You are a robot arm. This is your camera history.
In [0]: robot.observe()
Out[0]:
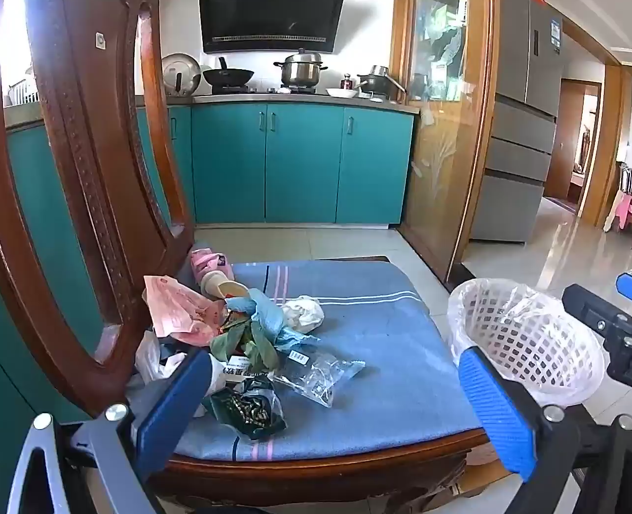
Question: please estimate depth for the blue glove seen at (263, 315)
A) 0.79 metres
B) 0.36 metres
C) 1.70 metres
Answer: B

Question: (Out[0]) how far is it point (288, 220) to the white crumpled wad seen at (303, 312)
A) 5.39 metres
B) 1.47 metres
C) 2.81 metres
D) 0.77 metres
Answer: B

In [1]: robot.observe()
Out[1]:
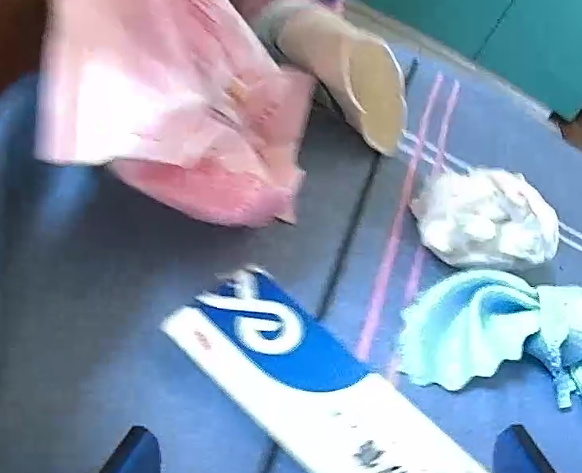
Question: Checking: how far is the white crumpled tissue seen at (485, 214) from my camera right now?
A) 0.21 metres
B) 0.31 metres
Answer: A

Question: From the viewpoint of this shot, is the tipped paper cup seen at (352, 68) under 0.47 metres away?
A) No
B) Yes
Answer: B

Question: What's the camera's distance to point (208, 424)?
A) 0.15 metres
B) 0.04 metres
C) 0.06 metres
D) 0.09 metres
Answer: A

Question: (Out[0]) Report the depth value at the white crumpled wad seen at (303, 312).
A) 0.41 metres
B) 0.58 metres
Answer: A

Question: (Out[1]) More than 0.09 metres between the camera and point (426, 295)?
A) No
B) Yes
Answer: B

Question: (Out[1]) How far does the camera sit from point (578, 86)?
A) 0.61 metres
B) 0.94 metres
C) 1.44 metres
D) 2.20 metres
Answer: C

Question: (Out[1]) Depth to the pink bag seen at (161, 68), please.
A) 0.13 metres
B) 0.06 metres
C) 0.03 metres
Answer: A

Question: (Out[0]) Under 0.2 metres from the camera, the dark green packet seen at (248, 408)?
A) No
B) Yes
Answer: A

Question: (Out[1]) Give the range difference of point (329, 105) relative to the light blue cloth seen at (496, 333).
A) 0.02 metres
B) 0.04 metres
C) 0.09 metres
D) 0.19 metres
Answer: C

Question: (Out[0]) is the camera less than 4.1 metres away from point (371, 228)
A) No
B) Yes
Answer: B

